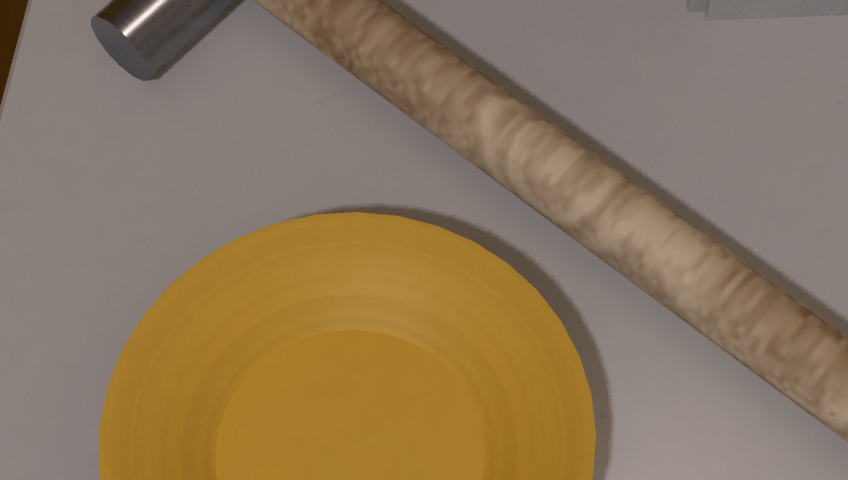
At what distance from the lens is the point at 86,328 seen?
58.3 centimetres

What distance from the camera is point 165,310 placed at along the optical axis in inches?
22.17

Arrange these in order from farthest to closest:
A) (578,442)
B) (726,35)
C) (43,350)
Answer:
(726,35)
(43,350)
(578,442)

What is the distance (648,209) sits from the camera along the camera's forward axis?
571 mm

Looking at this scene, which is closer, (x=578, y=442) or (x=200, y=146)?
(x=578, y=442)

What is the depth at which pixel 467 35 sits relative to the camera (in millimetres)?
631

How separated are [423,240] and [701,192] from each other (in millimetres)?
93

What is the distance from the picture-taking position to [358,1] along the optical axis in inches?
23.91

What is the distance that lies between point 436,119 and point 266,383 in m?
0.10

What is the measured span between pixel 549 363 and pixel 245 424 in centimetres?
9.1

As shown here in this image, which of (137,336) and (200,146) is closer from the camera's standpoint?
(137,336)

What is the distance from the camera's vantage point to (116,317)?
58.5 cm

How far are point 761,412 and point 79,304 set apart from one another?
0.687 feet

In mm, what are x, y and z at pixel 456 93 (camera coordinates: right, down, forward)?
(10, -45, 591)

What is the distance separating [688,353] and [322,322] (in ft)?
0.36

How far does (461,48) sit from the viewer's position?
629mm

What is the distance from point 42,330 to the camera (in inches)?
22.96

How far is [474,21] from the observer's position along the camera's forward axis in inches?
24.95

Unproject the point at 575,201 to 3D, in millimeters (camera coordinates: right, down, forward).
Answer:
(46, -12, 575)

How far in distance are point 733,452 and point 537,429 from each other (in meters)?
0.06

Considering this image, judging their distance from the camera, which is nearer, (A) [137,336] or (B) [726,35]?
(A) [137,336]

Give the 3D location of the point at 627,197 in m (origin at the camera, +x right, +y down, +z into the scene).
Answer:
(0.061, -0.013, 0.573)

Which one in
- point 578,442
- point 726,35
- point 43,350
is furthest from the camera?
point 726,35
